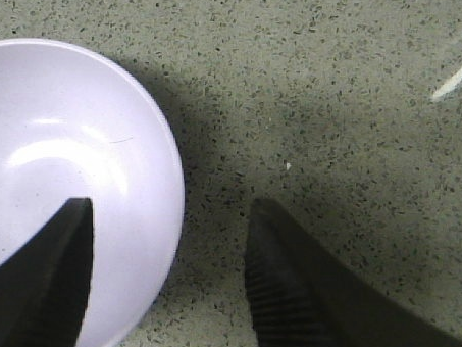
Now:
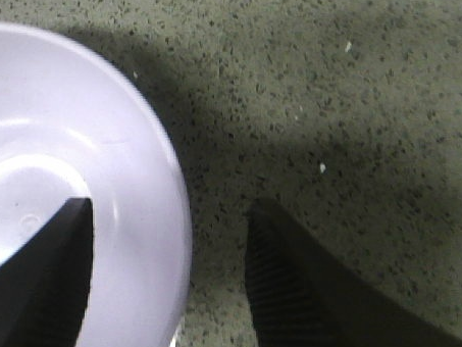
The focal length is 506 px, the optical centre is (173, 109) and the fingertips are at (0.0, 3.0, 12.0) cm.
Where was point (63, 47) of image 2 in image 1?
[90, 57]
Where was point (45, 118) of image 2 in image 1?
[66, 121]
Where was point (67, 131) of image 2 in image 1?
[84, 132]
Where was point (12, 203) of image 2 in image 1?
[34, 194]
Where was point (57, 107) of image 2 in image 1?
[78, 111]
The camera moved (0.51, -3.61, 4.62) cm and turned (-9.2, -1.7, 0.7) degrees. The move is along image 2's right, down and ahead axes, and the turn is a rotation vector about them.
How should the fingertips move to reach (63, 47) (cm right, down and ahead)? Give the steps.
Match in image 1: (90, 57)
Lens distortion: small
Without the rotation = (90, 57) rotated by (9.2, 1.7, -0.7) degrees = (102, -26)
Disparity in y = -26 - 47 = -73 px
Pixels from centre = -26 - 109 = -135 px
Depth = (focal length · move down - pixels from centre · move ahead) / disparity = (506 · (-3.61) - (-135) · 4.62) / (-73) = (-1826.66 - (-623.7)) / (-73) = -1202.96 / (-73) = 16.5 cm
Right of the camera = (x - centre x) · depth / focal length = (63 - 173) · 16.5 / 506 = -3.6 cm
Down from the camera = (y - centre y) · depth / focal length = (47 - 109) · 16.5 / 506 = -2.0 cm
Offset = (right, down, depth) - fingertips = (-3.6, -2.0, 16.5) - (0.0, 3.0, 12.0) = (-3.6, -5.0, 4.5) cm
Between the fingers? no
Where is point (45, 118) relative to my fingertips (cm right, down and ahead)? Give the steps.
Match in image 1: (66, 121)
Lens distortion: small
Without the rotation = (66, 121) rotated by (9.2, 1.7, -0.7) degrees = (80, 41)
Disparity in y = 41 - 118 = -77 px
Pixels from centre = 41 - 109 = -68 px
Depth = (focal length · move down - pixels from centre · move ahead) / disparity = (506 · (-3.61) - (-68) · 4.62) / (-77) = (-1826.66 - (-314.16)) / (-77) = -1512.5 / (-77) = 19.6 cm
Right of the camera = (x - centre x) · depth / focal length = (45 - 173) · 19.6 / 506 = -5.0 cm
Down from the camera = (y - centre y) · depth / focal length = (118 - 109) · 19.6 / 506 = 0.3 cm
Offset = (right, down, depth) - fingertips = (-5.0, 0.3, 19.6) - (0.0, 3.0, 12.0) = (-5.0, -2.7, 7.6) cm
Between the fingers? no
